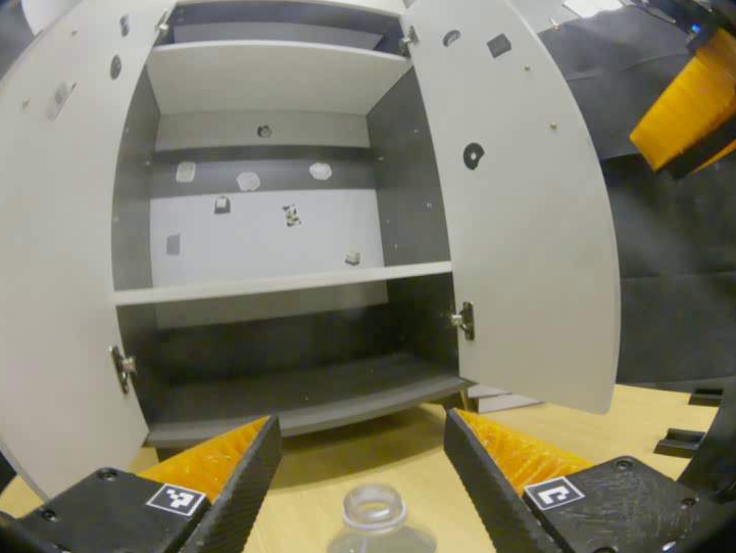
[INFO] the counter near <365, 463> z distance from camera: 43.6 centimetres.
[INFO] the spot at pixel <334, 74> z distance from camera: 50.3 centimetres.
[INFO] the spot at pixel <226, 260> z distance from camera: 57.5 centimetres.
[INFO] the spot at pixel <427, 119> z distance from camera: 46.6 centimetres.
